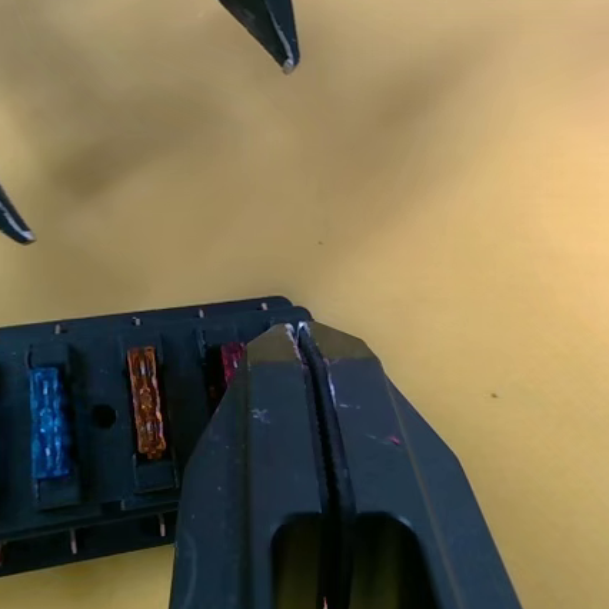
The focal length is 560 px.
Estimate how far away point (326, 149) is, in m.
0.159
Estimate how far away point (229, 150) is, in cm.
16.0
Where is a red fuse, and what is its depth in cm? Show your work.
Location: (140, 359)
Endpoints: (140, 347), (153, 458)
Size in the image = sqrt((153 - 140)^2 + (458 - 347)^2) = 112 px
Real size ≈ 2.2 cm
Distance = focal length * real size / size in the image = 560 * 2.2 / 112 = 11.0 cm
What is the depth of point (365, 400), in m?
0.070
